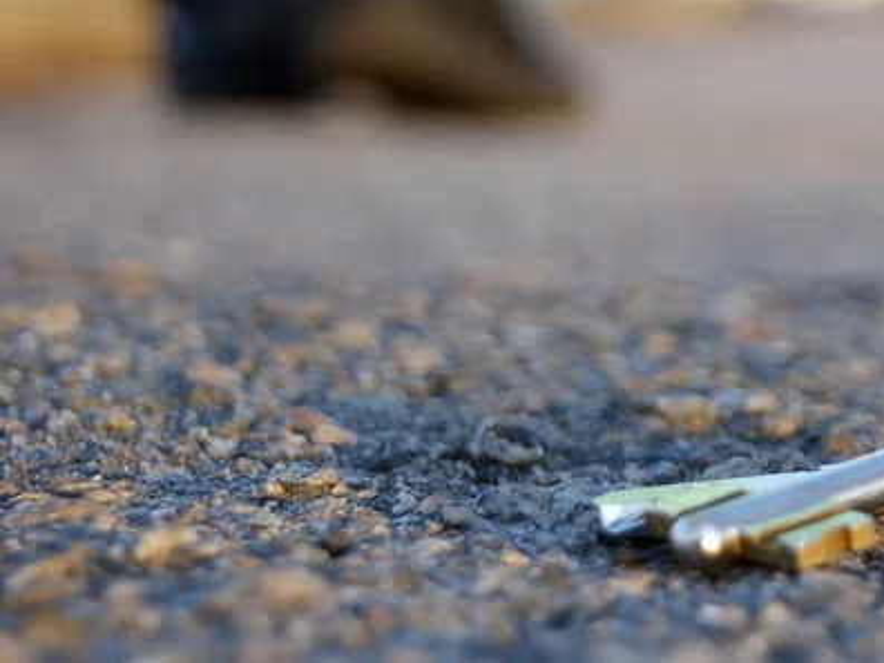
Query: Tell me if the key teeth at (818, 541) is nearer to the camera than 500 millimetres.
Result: yes
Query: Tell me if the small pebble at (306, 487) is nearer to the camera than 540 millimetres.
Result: yes
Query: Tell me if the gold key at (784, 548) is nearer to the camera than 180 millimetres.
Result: no
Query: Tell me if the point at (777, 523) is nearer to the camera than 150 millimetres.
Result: no
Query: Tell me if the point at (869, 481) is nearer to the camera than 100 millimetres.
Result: no
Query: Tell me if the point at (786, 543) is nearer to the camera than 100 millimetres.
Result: no
